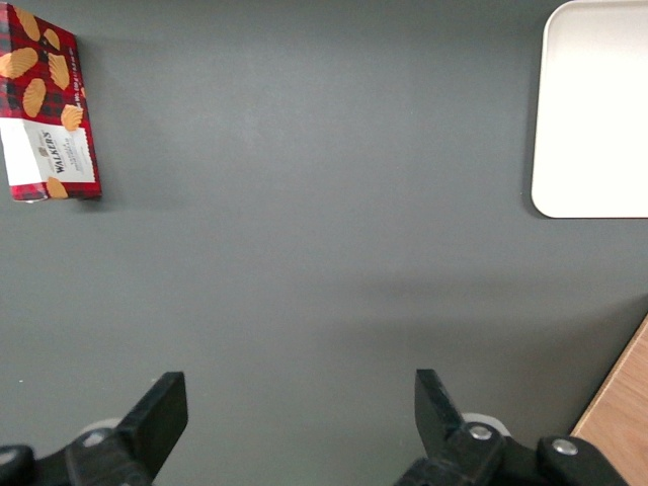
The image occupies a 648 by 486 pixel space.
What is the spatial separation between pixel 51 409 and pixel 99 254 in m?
0.267

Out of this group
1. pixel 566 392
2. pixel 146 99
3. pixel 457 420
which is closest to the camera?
pixel 457 420

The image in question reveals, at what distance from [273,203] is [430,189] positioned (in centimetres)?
21.5

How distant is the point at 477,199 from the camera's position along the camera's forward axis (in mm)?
531

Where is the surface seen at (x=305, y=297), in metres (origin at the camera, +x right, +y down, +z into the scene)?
(-0.031, 0.070, 0.561)

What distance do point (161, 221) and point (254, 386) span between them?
0.910 ft

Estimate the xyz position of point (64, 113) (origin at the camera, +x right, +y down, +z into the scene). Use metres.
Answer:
(-0.337, -0.172, 0.500)

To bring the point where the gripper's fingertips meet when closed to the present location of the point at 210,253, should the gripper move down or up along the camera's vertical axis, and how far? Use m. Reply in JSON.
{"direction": "up", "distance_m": 0.045}

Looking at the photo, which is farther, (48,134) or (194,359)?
(194,359)

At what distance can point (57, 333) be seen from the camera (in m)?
0.587

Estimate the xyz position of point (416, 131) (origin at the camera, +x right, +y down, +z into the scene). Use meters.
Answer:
(0.119, -0.155, 0.520)

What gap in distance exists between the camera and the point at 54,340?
0.589 meters

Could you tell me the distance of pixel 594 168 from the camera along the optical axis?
516mm

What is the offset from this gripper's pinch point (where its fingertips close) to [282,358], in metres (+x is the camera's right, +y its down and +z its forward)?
(-0.052, 0.111, 0.415)

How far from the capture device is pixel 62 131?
0.495 metres

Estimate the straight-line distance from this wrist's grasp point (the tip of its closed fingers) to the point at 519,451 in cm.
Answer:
8.7

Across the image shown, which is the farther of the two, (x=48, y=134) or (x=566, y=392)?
(x=566, y=392)

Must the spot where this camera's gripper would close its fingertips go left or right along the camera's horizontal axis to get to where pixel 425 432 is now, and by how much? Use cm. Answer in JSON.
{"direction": "right", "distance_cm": 4.6}

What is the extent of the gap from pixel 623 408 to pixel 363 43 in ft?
1.916

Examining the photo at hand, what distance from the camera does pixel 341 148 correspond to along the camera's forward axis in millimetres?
527

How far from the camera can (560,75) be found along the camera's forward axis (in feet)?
1.643

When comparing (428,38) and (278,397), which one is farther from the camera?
(278,397)

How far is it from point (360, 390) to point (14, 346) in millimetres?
528

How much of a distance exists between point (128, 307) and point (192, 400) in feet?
0.562

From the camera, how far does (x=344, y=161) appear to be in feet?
1.737

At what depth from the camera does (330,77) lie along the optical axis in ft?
1.684

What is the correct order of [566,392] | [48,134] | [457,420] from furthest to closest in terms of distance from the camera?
1. [566,392]
2. [48,134]
3. [457,420]
